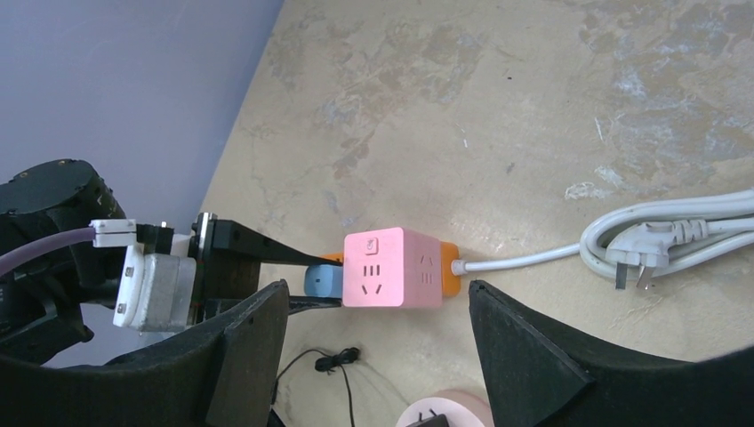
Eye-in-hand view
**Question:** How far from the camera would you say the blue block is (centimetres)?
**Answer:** 33.1 cm

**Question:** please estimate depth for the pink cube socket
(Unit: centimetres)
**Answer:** 29.0 cm

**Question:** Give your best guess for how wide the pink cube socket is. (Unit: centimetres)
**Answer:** 7.8 cm

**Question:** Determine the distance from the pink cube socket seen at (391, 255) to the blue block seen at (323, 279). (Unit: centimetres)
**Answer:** 7.5 cm

